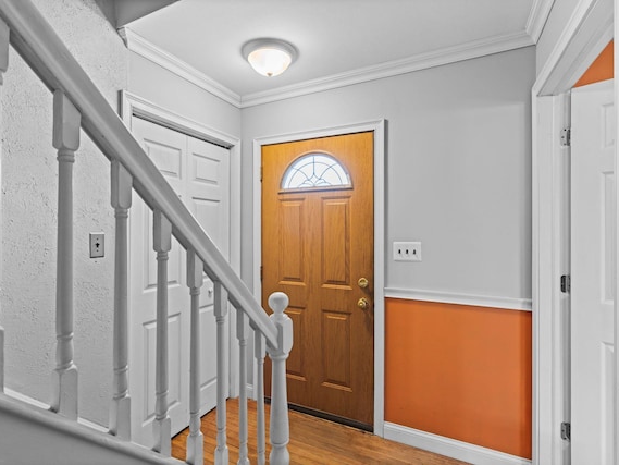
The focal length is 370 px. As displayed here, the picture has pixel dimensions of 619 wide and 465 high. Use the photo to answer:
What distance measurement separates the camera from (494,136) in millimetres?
2042

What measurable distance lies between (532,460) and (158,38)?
2.94 meters

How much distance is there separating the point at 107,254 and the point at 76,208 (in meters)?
0.25

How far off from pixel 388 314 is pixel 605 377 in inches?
41.0

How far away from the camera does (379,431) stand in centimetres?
230

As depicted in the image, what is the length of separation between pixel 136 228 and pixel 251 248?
902 mm

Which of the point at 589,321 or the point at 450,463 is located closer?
the point at 589,321

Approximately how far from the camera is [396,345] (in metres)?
2.28

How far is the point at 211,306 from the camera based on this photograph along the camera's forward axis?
2538 mm

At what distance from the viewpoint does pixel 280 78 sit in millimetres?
2484

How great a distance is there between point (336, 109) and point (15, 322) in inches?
80.4

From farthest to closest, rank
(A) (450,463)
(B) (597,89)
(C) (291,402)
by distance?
(C) (291,402)
(A) (450,463)
(B) (597,89)

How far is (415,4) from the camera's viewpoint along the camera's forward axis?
1.73 metres

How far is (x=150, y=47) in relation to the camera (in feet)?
6.58

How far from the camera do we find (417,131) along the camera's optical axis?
223 cm

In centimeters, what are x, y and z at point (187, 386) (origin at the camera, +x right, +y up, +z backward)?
(-77, -97, -232)

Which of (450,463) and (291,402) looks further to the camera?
(291,402)

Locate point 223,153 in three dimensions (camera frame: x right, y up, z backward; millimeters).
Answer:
(-629, 579, -2688)

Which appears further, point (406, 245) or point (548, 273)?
point (406, 245)

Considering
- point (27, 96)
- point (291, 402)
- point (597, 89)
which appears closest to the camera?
point (27, 96)

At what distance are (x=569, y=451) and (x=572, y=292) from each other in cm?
76

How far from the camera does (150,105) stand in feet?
6.64

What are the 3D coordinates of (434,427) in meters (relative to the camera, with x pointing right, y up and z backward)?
(0.73, -1.13, -2.18)
